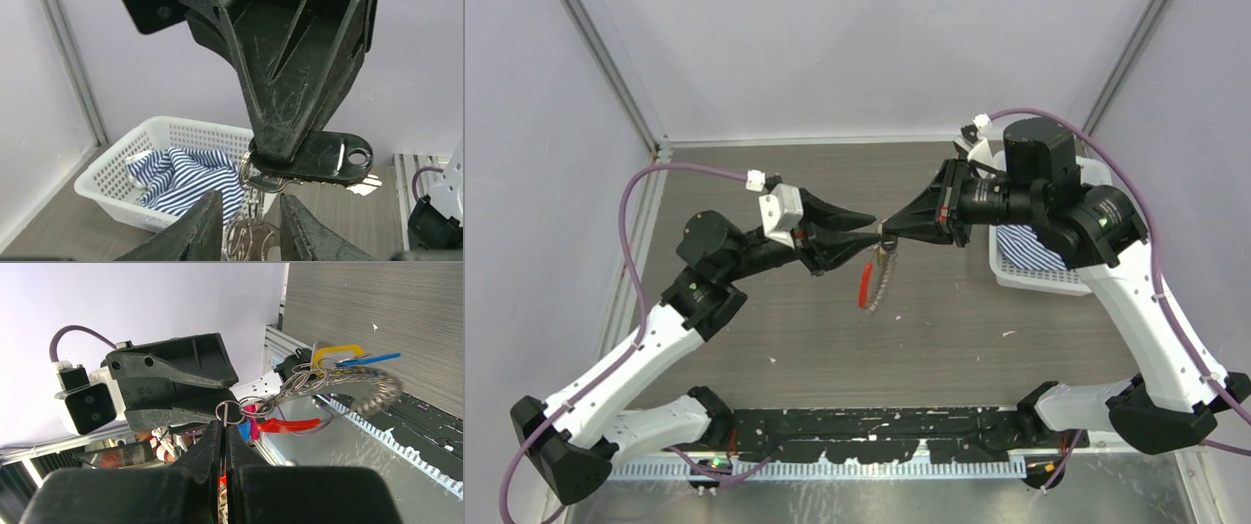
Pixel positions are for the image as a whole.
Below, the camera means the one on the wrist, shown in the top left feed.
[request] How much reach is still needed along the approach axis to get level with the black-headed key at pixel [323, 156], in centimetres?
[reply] 0.8 centimetres
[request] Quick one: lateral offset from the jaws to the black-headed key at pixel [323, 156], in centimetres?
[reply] 2.8 centimetres to the right
